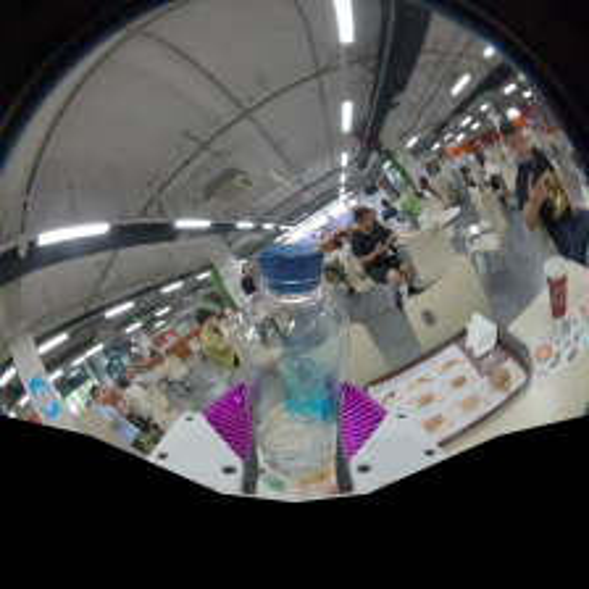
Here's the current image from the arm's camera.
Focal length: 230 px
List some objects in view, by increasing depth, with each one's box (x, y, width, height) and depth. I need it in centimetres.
1. crumpled white napkin: [465, 313, 32, 45]; 40.8 cm
2. beige chair: [405, 255, 87, 97]; 61.7 cm
3. beige chair: [344, 323, 45, 66]; 72.7 cm
4. beige chair: [405, 224, 53, 63]; 146.0 cm
5. ceiling air conditioner: [202, 168, 50, 40]; 376.6 cm

